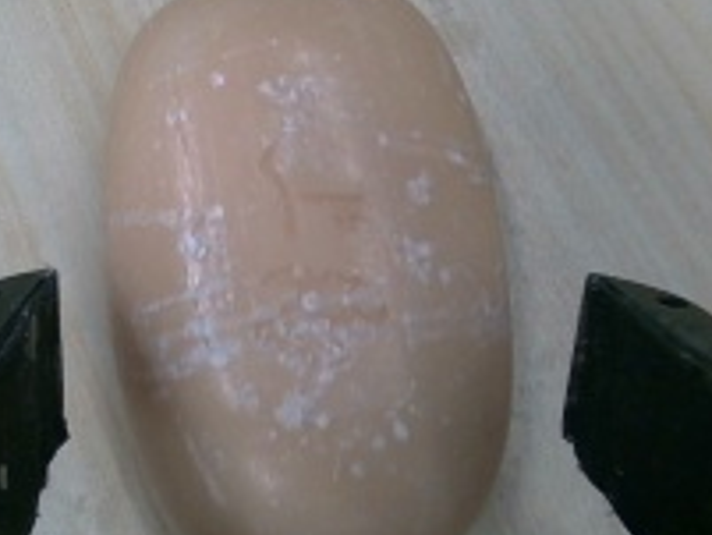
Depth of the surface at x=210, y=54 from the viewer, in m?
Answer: 0.108
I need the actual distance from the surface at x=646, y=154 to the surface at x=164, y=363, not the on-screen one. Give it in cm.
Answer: 9.3
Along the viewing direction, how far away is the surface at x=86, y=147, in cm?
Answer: 12.9
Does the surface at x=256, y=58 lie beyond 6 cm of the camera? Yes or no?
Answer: Yes
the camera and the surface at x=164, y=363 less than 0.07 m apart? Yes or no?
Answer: No
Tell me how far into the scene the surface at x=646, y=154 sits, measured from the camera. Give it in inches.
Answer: 5.7
